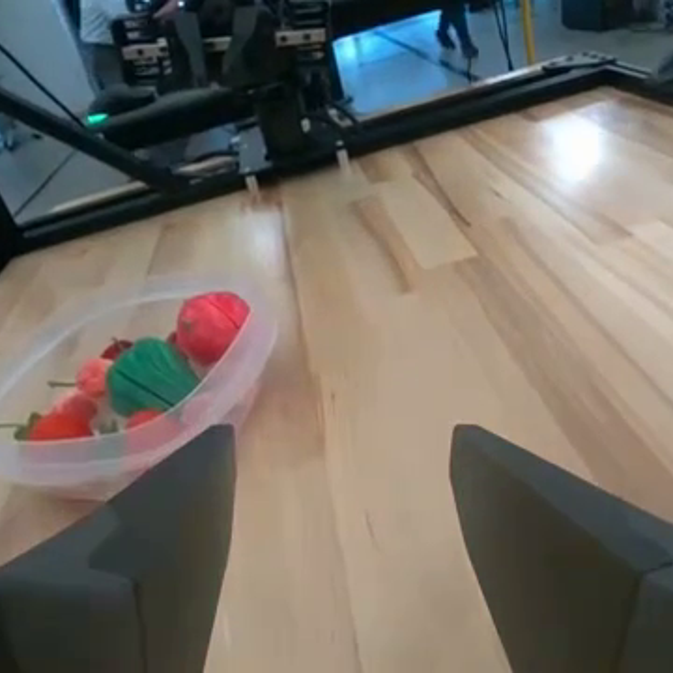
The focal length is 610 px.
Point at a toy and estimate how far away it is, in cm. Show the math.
Location: (214, 315)
Endpoints: (188, 355), (226, 292)
Apparent size = √((226 − 188)² + (355 − 292)²) = 74 px
True size ≈ 4.4 cm
Depth = focal length × true size / apparent size = 610 × 4.4 / 74 = 36.3 cm
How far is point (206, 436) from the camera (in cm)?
10.0
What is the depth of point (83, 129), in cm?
68.2
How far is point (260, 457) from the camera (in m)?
0.316
